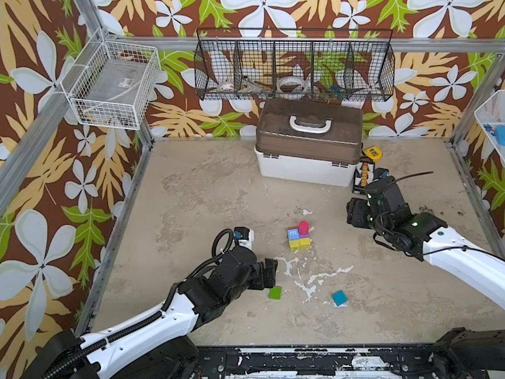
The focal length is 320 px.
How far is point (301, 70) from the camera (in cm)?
101.8
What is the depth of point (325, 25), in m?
0.921
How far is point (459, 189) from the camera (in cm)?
108.9
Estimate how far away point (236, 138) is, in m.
1.266
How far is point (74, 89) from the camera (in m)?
0.777
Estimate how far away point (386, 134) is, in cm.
125.7
